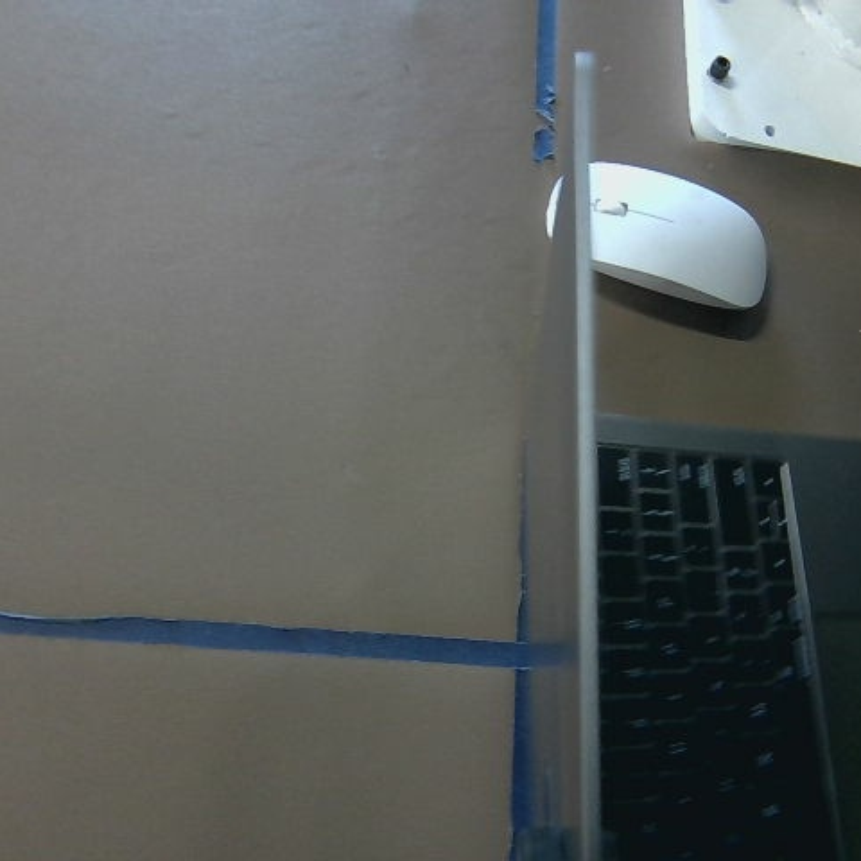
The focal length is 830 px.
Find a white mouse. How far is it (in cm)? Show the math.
Position in the image: (671, 237)
Opposite edges: (659, 292), (689, 181)
Apparent size = √((689 - 659)² + (292 - 181)²) = 115 px
Actual size ≈ 5.8 cm
Depth = focal length · actual size / apparent size = 830 · 5.8 / 115 = 41.9 cm
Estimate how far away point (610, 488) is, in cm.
35.6
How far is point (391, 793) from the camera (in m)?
0.31
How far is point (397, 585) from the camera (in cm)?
33.1
